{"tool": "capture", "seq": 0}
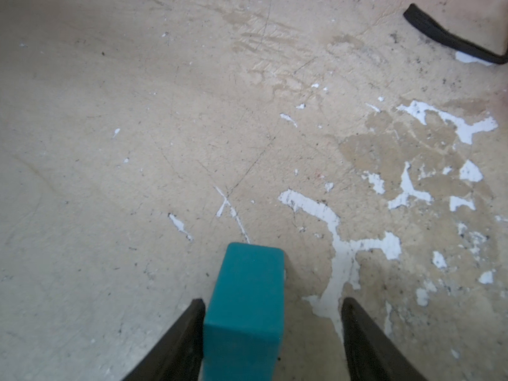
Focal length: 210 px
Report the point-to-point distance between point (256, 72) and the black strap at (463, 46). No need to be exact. Roughly 16 centimeters.
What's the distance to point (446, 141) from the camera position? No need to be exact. The depth is 13 centimeters.
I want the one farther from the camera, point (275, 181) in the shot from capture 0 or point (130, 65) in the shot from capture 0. Point (130, 65) in the shot from capture 0 is farther.
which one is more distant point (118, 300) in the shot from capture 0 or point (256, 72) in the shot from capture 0 I think point (256, 72) in the shot from capture 0.
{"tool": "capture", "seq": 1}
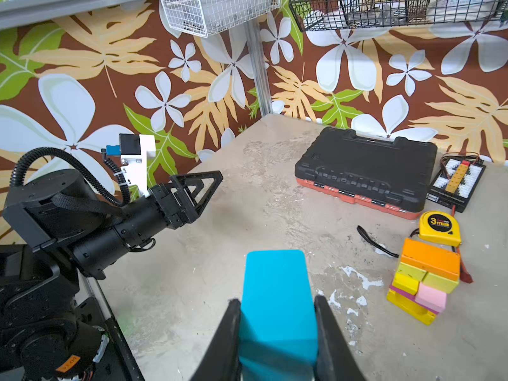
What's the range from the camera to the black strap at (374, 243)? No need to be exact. The black strap at (374, 243) sits about 37 centimeters away.
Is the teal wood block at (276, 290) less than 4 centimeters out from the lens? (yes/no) No.
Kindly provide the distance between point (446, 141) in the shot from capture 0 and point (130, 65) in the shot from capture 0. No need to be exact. Estimated: 22 centimeters.
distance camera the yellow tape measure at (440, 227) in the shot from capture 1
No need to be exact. About 34 centimeters from the camera.
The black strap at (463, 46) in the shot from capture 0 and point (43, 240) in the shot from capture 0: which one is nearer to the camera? Point (43, 240) in the shot from capture 0, by the look of it.
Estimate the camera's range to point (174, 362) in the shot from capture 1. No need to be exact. It's about 34 centimeters away.
